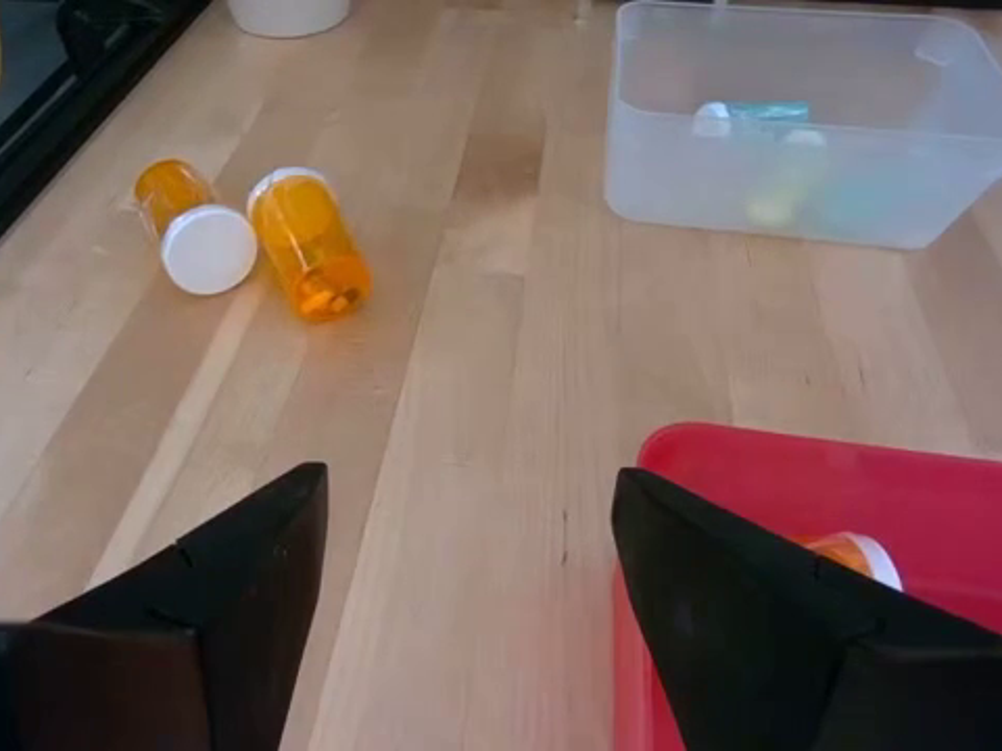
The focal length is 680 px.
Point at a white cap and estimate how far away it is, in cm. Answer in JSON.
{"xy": [209, 243], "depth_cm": 31.9}
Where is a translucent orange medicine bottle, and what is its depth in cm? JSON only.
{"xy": [303, 232], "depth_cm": 31.5}
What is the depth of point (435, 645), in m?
0.230
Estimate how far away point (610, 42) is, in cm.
50.7
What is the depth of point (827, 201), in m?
0.336
